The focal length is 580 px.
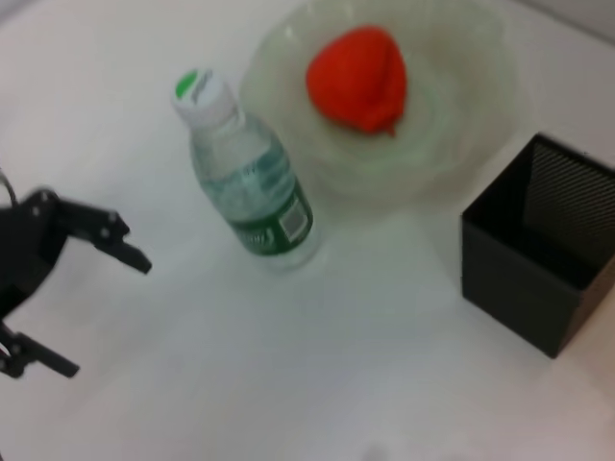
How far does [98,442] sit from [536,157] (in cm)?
34.3

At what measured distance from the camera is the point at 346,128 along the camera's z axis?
0.490m

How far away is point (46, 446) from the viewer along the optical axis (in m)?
0.414

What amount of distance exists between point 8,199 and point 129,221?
0.134m

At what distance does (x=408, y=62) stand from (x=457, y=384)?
28.0 centimetres

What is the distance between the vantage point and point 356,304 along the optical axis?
41.5 centimetres

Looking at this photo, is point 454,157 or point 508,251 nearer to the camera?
point 508,251

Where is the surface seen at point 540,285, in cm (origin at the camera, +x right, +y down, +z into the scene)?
(11.7, 2.8, 30.3)

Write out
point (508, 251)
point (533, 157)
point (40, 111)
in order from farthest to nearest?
point (40, 111), point (533, 157), point (508, 251)

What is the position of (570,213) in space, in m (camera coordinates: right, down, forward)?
(0.155, -0.011, 0.356)

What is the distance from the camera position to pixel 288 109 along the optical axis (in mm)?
493

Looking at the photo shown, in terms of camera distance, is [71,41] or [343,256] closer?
[343,256]

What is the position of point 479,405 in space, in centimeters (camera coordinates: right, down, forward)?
(10.3, 10.8, 36.4)

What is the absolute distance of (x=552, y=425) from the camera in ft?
1.147

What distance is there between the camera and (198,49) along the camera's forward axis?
59.2 centimetres

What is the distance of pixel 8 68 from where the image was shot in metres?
0.645

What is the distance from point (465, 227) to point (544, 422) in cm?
13.5

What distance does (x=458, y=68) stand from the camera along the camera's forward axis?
484 millimetres

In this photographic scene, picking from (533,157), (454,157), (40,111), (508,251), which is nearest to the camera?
(508,251)

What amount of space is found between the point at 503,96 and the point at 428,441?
27.4 cm

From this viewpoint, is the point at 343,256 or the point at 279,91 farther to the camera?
the point at 279,91

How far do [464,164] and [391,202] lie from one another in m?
0.064

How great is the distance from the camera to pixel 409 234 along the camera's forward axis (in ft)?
1.422
